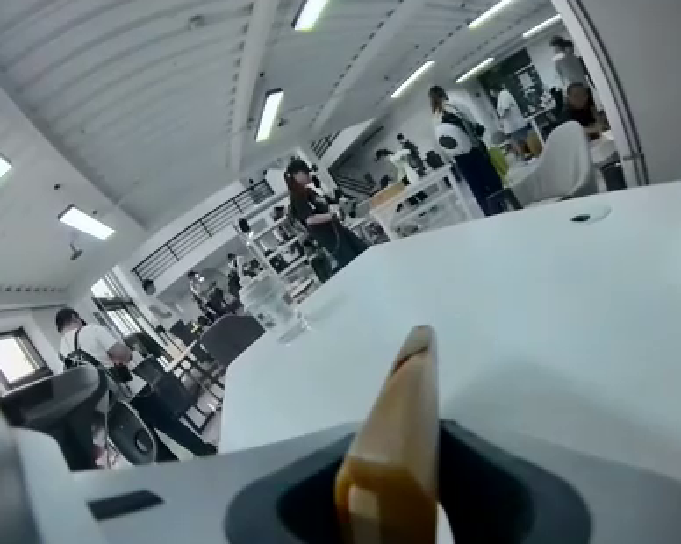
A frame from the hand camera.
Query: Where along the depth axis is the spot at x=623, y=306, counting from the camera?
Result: 122 millimetres.
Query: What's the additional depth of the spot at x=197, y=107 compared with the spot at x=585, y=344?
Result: 2699 millimetres.
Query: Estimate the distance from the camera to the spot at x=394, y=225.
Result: 2304 millimetres.
